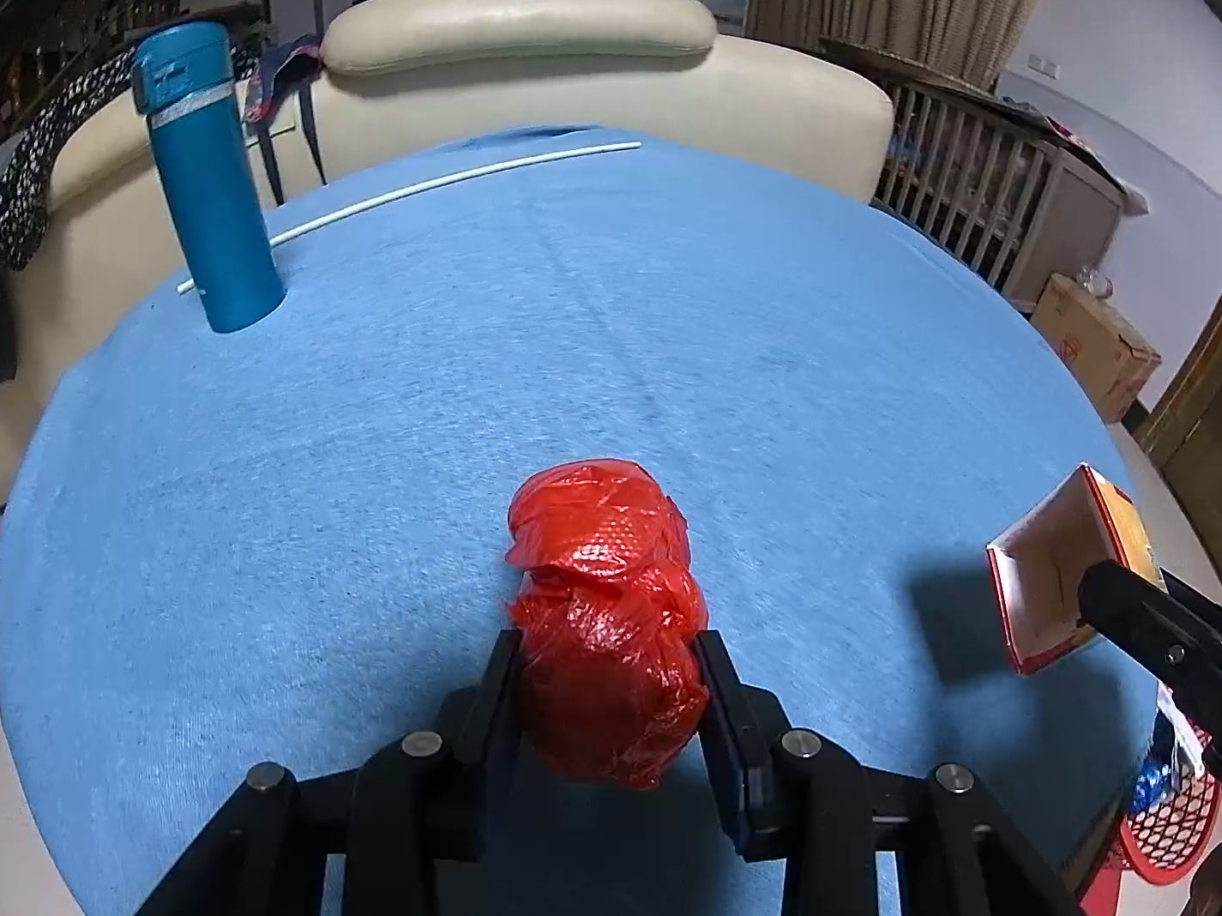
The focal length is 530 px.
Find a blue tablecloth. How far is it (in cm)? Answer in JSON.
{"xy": [434, 403], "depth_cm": 24.2}
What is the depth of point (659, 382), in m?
0.26
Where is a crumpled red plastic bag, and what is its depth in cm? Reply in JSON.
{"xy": [610, 626], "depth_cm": 10.1}
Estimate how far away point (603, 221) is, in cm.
38.6
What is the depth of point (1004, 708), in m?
0.16
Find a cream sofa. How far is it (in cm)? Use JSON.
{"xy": [571, 69], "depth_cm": 51.2}
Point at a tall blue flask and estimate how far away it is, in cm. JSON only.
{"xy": [211, 180], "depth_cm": 20.8}
